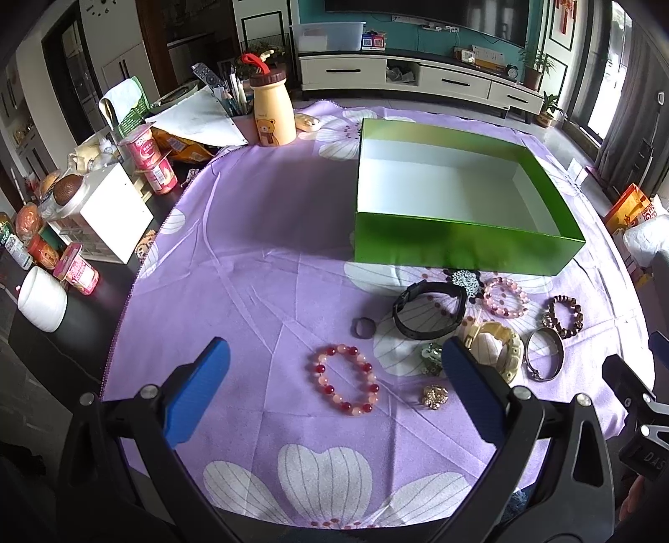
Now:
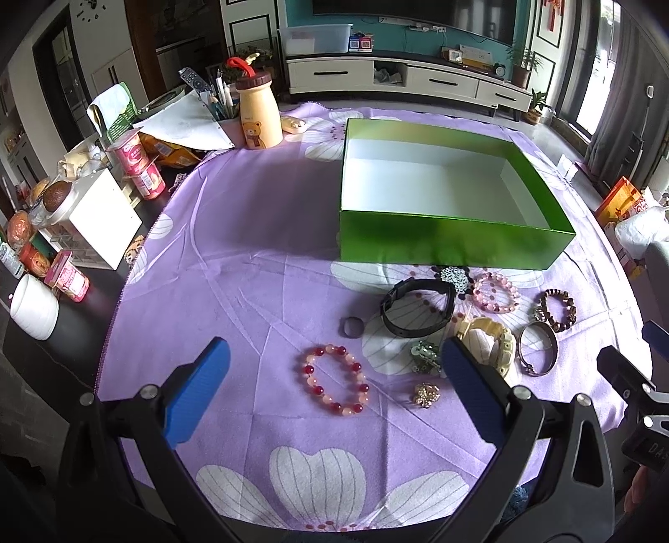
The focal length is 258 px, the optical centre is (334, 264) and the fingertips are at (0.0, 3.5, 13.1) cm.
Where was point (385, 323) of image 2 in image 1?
[396, 325]
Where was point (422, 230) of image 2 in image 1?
[435, 233]
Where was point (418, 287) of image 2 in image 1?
[429, 290]
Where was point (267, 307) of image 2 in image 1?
[280, 305]
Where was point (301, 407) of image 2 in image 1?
[312, 406]
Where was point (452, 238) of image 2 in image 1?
[464, 242]
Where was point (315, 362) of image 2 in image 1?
[327, 361]
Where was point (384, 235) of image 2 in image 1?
[398, 237]
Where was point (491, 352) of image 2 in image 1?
[499, 356]
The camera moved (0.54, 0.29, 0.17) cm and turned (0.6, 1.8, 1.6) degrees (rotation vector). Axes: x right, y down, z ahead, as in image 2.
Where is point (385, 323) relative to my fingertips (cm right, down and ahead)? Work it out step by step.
Match in image 1: (396, 325)
Lens distortion: small
Corrected for the turn = (396, 325) rotated by (-0.6, -1.8, -1.6) degrees = (389, 326)
Parallax in x = 389 - 385 = 4 px, too small to triangulate
Estimated depth ≈ 23.0 cm
Right of the camera ≈ 4.7 cm
Down from the camera ≈ 5.5 cm
From the fingertips = (right, down, depth) - fingertips = (4.7, 5.5, 23.0) - (0.0, 3.5, 13.1) = (4.7, 2.0, 9.9) cm
Is that point where the fingertips would close? no
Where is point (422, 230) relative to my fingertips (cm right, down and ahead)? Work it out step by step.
Match in image 1: (435, 233)
Lens distortion: small
Corrected for the turn = (435, 233) rotated by (-0.6, -1.8, -1.6) degrees = (425, 233)
Parallax in x = 425 - 422 = 3 px, too small to triangulate
Estimated depth ≈ 22.4 cm
Right of the camera ≈ 8.1 cm
Down from the camera ≈ -3.1 cm
From the fingertips = (right, down, depth) - fingertips = (8.1, -3.1, 22.4) - (0.0, 3.5, 13.1) = (8.1, -6.6, 9.3) cm
Is that point where the fingertips would close? no
